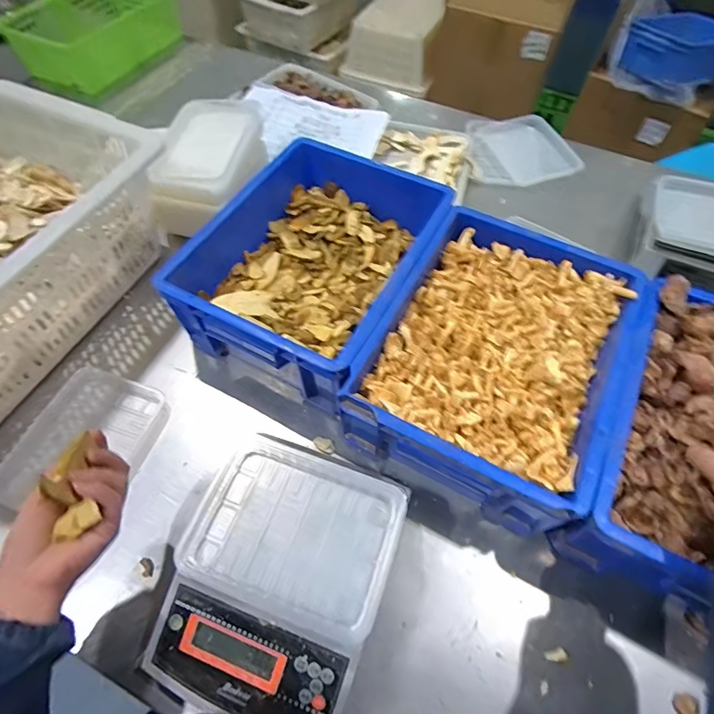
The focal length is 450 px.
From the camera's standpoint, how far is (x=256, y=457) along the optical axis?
46.5 centimetres

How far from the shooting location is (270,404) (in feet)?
1.987

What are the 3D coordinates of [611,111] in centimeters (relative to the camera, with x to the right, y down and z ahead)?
(89.2, -86.1, 156.3)

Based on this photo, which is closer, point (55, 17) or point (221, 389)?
point (221, 389)

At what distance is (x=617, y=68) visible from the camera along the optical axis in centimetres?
148.5

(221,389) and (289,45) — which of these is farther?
(289,45)

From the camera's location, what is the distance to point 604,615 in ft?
1.603

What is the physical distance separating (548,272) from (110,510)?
56.1 cm

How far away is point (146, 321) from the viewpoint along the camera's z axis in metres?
0.665

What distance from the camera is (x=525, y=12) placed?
1.493m

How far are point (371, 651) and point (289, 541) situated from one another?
151 mm

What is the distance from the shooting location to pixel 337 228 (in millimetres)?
681

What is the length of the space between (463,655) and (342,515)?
196 mm

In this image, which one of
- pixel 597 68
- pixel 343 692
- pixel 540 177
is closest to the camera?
pixel 343 692

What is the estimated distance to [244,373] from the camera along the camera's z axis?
1.996ft

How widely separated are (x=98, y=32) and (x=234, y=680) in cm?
115.3

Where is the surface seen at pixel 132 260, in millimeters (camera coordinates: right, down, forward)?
(-333, -143, 661)

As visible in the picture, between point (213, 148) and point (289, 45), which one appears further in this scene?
point (289, 45)

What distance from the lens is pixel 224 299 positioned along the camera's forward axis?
605 mm

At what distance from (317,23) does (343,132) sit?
1303mm

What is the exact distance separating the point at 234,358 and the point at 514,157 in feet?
2.083

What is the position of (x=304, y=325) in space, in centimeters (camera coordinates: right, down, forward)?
(-7.1, -4.2, 59.9)

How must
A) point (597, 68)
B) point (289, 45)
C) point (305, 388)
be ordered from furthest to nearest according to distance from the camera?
1. point (289, 45)
2. point (597, 68)
3. point (305, 388)
